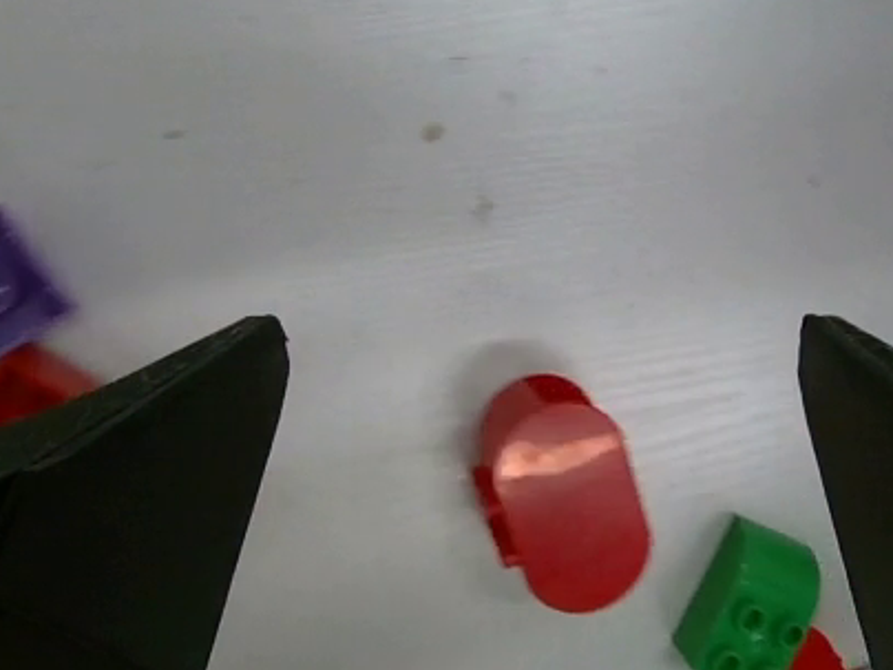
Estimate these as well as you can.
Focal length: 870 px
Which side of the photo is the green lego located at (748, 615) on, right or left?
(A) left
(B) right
B
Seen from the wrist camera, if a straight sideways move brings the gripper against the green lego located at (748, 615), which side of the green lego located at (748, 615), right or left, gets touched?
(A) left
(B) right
A
